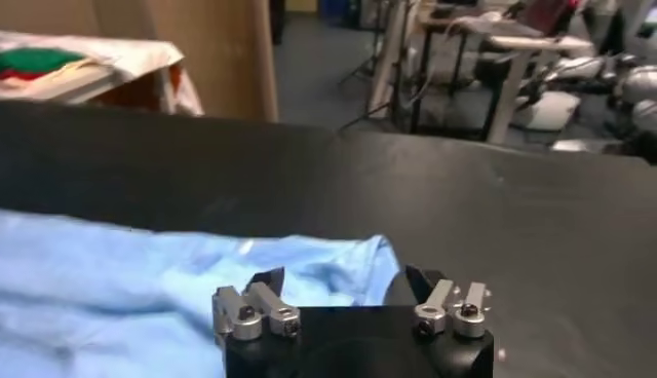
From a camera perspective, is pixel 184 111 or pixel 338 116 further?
pixel 338 116

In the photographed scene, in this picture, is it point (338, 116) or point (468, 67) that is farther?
point (468, 67)

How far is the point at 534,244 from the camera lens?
14.51 inches

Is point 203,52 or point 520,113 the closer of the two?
point 203,52

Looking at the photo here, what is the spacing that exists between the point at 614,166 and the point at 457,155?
0.769 feet

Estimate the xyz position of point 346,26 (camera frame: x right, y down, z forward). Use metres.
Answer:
(0.276, -2.880, 5.749)

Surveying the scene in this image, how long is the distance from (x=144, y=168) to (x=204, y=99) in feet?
5.297

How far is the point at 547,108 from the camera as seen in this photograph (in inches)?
94.19

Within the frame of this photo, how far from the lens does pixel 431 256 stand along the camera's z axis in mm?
353

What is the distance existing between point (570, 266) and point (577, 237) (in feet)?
0.177

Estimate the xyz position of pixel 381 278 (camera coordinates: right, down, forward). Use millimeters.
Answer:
(47, 78, 314)

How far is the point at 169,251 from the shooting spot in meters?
0.341

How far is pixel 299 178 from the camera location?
18.35 inches

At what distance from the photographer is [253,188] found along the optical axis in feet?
1.465

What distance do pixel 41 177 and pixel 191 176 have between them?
207 mm

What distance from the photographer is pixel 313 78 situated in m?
3.515

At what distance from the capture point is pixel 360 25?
18.096 ft
